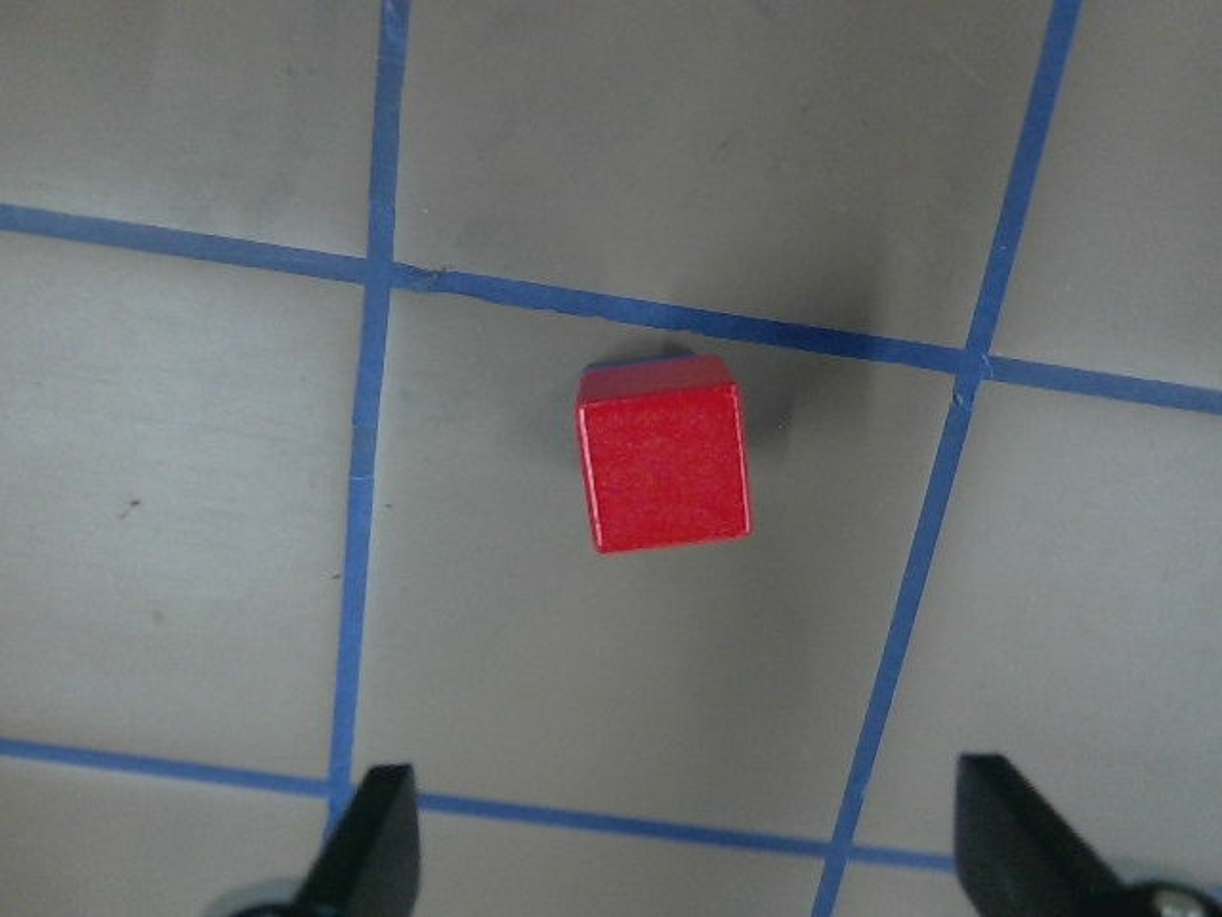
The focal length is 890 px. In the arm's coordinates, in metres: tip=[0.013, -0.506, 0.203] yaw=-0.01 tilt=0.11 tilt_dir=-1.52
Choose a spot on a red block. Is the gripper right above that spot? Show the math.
Red block: pixel (659, 421)
Where the gripper would land: (640, 485)
Offset right in the image ≈ 0.003 m
Offset up in the image ≈ 0.045 m
Image right, in the arm's axes = (cos(yaw), sin(yaw)) = (cos(-0.01), sin(-0.01)) = (1.000, -0.010)
Image up, in the arm's axes = (-sin(yaw), cos(yaw)) = (0.010, 1.000)
Move = offset right × image right + offset up × image up = 0.003 × (1.000, -0.010) + 0.045 × (0.010, 1.000) = (0.003, 0.045) m
Goal = tip + move = (0.013, -0.506) + (0.003, 0.045) = (0.016, -0.461) m
Length of the move = √(0.003² + 0.045²) = 0.045 m
Lined up (within 0.02 m)? 0.045 ≥ 0.02, so no
